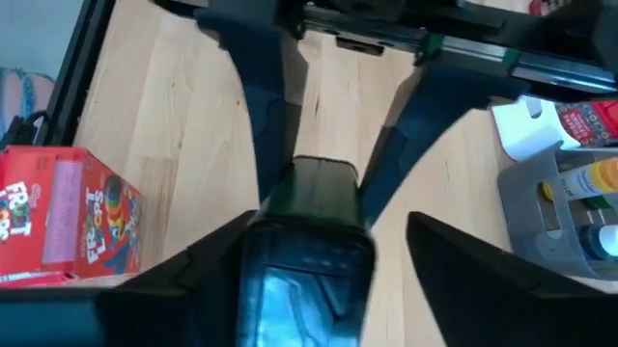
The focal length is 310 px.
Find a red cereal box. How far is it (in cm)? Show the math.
Position in the image: (70, 203)
Edges: (70, 147), (70, 278)
Span in pixels = 278 − 147 = 131 px
Real span ≈ 7.1 cm
Distance = focal length × real span / span in pixels = 310 × 7.1 / 131 = 16.8 cm
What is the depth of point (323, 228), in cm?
7.6
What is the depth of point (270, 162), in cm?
11.4
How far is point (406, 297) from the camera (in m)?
0.319
